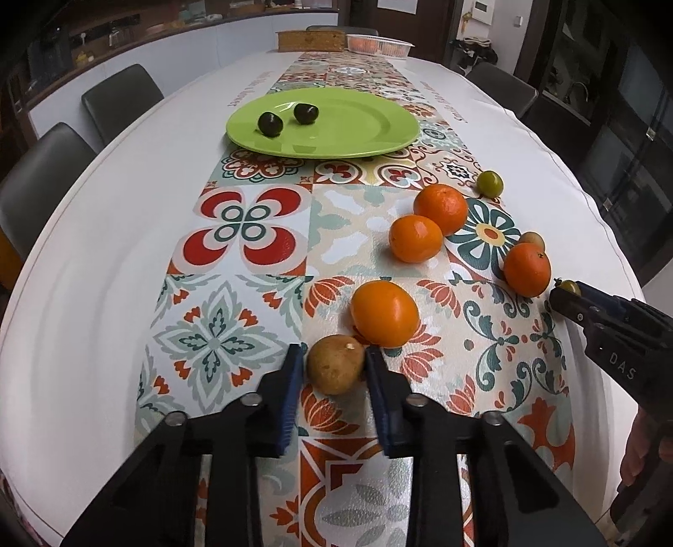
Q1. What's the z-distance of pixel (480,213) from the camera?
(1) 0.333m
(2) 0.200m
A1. (2) 0.200m

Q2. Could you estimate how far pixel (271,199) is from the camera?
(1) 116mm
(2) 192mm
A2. (2) 192mm

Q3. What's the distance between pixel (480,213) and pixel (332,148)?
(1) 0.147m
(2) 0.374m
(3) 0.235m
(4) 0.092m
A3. (1) 0.147m

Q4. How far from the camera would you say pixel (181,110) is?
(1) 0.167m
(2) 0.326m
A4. (2) 0.326m

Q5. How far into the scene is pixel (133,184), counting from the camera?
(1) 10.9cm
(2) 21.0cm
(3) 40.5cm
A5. (2) 21.0cm

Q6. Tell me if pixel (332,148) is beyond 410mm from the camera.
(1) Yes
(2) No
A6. (2) No

